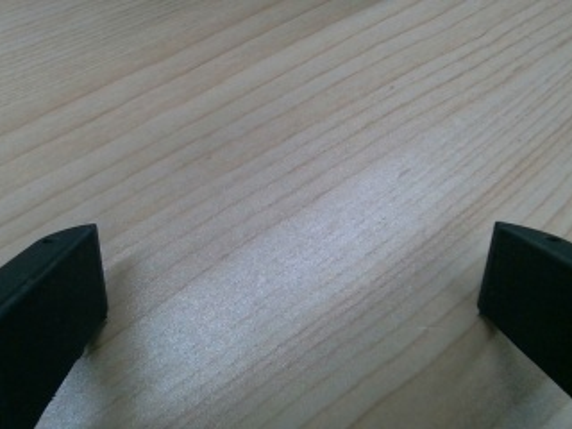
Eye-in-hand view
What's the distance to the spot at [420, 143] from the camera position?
14.6cm.
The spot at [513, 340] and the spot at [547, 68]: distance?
13.2cm.
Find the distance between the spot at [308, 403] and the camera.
10.4cm.
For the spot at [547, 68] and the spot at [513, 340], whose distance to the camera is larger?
The spot at [547, 68].
